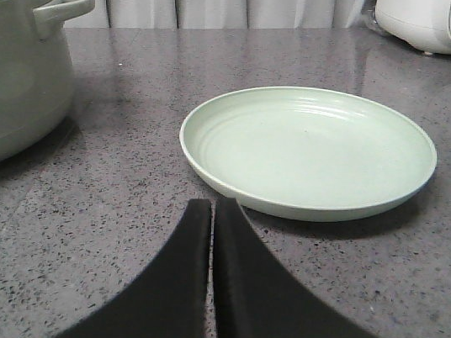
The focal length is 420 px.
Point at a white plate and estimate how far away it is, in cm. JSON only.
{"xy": [313, 155], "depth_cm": 35.0}
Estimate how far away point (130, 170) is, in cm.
34.4
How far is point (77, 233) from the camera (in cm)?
27.8
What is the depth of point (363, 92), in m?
0.488
